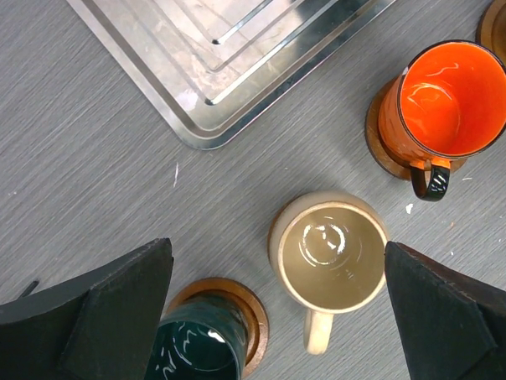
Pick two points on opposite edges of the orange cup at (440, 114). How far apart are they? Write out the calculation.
True size: about 11.4 cm
Opposite edges: (397, 160), (495, 56)
Size in the image = sqrt((495 - 397)^2 + (160 - 56)^2) = 143 px
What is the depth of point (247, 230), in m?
0.38
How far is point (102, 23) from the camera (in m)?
0.37
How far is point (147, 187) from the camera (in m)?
0.38
